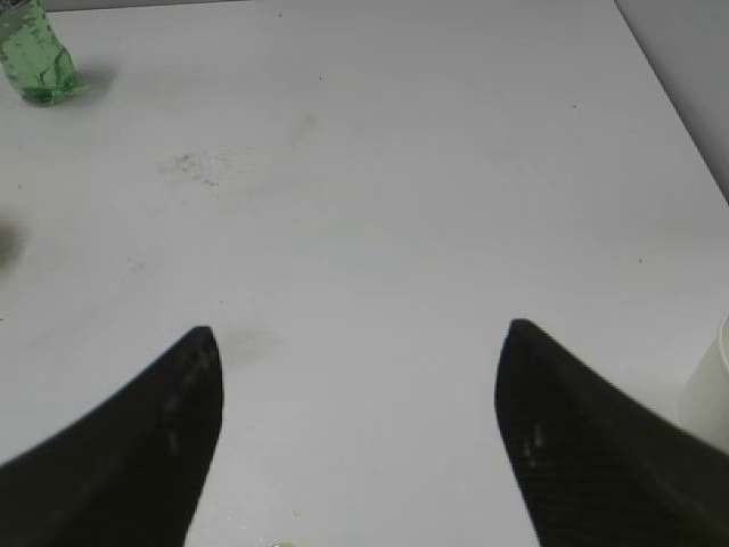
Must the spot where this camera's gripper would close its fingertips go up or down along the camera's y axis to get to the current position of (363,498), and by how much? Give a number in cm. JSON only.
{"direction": "down", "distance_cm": 11.2}

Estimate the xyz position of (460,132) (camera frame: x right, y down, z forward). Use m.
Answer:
(0.082, -0.105, 0.491)

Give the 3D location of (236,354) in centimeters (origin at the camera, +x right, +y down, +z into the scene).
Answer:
(-8.7, 6.8, 37.1)

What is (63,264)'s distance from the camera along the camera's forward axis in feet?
1.38

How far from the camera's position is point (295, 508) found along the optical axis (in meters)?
0.31

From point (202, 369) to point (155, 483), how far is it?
0.95 inches

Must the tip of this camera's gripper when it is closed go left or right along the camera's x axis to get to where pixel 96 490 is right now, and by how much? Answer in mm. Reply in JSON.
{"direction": "left", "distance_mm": 30}

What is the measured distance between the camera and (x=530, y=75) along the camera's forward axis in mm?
533

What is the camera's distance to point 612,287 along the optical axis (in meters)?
0.39

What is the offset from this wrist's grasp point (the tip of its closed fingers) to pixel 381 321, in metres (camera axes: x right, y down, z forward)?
(0.011, 0.022, 0.260)

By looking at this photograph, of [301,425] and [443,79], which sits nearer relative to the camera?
[301,425]

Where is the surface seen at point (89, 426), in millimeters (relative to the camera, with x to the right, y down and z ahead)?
(-39, 24, 79)

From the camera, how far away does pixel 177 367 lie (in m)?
0.10

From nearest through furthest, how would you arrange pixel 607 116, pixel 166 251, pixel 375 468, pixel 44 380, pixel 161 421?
1. pixel 161 421
2. pixel 375 468
3. pixel 44 380
4. pixel 166 251
5. pixel 607 116

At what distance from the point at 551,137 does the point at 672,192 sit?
10.4 cm

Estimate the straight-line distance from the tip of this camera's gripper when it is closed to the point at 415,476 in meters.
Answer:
0.23

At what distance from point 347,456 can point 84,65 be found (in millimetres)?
482

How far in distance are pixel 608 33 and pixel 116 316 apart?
52.4 centimetres

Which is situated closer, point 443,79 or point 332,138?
point 332,138

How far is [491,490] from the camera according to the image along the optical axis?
12.42 inches

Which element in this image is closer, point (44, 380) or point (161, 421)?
point (161, 421)

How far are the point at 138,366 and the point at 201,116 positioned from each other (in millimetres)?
250

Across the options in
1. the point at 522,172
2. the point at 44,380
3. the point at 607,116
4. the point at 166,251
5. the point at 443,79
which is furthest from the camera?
the point at 443,79

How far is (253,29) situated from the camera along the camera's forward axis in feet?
1.97

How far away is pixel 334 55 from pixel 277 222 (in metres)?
0.22

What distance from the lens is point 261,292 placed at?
399 millimetres

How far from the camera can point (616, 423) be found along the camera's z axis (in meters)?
0.08
